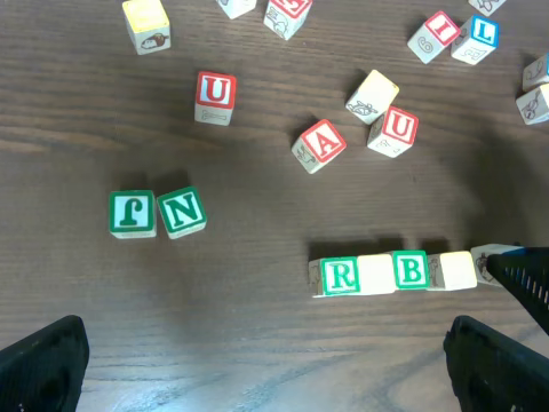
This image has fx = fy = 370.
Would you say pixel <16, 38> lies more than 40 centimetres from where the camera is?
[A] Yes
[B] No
B
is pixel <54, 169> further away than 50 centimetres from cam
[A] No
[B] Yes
A
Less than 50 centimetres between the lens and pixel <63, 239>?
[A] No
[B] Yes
B
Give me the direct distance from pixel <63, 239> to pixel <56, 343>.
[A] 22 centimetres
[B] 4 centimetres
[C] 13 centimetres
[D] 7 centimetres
A
